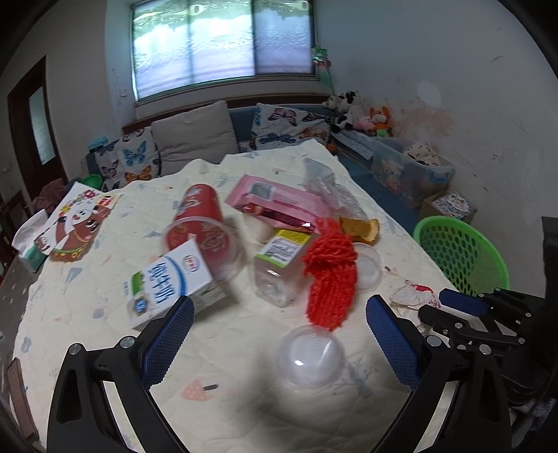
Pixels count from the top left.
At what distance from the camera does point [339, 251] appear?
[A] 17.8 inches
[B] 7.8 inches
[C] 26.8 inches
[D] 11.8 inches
[B] 7.8 inches

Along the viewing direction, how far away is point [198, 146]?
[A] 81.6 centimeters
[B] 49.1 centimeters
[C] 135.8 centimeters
[C] 135.8 centimeters

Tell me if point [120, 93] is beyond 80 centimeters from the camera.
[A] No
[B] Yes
[B] Yes

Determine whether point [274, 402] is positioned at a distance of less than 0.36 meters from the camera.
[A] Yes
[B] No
[A] Yes

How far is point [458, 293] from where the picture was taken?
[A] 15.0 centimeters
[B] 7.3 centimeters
[A] 15.0 centimeters

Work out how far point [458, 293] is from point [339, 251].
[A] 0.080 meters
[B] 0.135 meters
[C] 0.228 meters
[B] 0.135 meters

